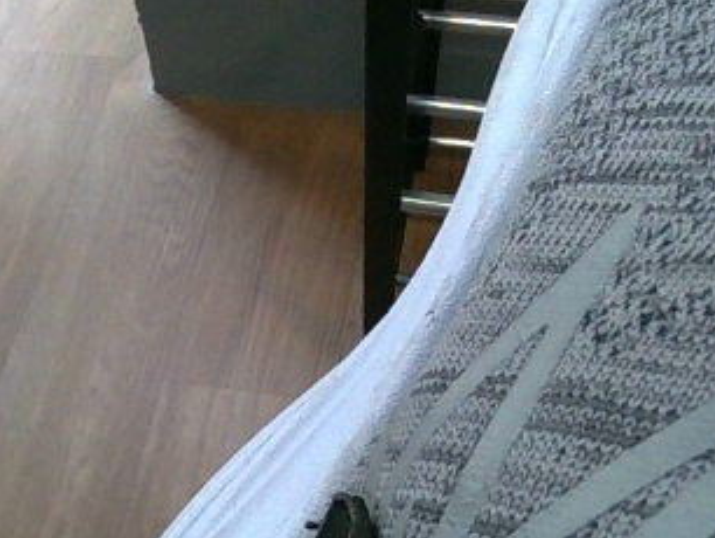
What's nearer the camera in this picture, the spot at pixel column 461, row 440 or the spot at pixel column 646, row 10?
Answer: spot at pixel column 461, row 440
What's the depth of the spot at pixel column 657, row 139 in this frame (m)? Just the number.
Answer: 0.103
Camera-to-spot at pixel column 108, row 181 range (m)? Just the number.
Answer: 0.808
